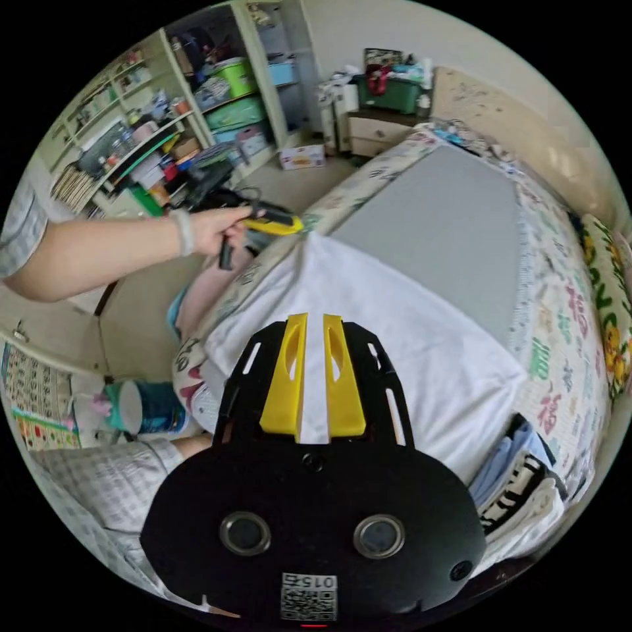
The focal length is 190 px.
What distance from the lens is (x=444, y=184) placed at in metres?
0.439

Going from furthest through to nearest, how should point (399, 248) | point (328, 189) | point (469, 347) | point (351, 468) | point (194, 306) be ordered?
1. point (328, 189)
2. point (194, 306)
3. point (399, 248)
4. point (469, 347)
5. point (351, 468)

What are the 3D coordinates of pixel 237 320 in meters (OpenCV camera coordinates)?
(-0.151, -0.004, 0.333)

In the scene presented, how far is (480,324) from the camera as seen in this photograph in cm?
26.7

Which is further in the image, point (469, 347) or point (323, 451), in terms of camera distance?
point (469, 347)

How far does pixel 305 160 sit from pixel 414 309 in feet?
5.657

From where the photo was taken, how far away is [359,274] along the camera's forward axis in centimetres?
33.3

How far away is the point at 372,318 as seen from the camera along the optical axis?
11.81 inches

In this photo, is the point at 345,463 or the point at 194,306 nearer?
the point at 345,463

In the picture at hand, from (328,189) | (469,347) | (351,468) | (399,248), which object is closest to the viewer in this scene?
(351,468)

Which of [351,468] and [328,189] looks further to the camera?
[328,189]

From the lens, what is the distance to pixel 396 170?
50.6cm

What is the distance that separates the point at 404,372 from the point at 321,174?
1657mm

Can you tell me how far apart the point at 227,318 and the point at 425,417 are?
0.391 metres

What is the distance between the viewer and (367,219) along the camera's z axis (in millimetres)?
395

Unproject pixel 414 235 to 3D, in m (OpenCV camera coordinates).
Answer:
(0.218, -0.197, 0.363)

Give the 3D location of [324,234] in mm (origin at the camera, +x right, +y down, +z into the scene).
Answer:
(15, -199, 397)

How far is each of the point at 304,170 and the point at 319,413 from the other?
1.848 metres

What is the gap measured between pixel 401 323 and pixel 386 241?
0.187 metres

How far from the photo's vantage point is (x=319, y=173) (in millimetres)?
1290

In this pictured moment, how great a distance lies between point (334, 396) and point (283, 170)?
1.999 metres

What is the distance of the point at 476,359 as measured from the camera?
9.83 inches

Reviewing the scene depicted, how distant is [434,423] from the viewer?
234mm
